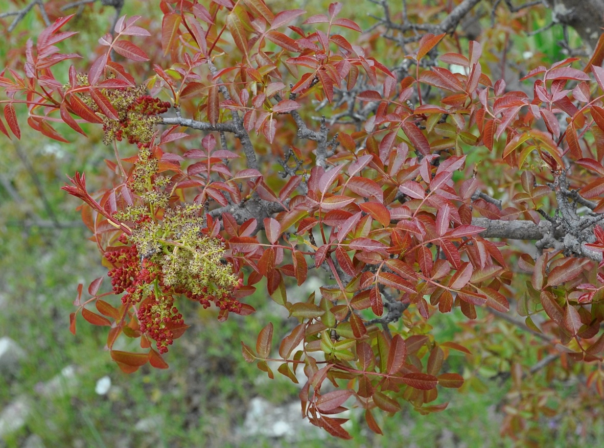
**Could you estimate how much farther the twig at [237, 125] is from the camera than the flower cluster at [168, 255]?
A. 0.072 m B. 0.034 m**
A.

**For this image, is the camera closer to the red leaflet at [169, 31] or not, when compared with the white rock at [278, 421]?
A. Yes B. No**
A.

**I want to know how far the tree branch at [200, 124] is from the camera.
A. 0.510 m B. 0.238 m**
A.

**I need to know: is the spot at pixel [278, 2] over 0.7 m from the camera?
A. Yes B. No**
A.

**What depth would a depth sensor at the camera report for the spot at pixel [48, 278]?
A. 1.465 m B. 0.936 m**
A.

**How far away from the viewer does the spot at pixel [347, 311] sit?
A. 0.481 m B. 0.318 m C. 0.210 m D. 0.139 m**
A.

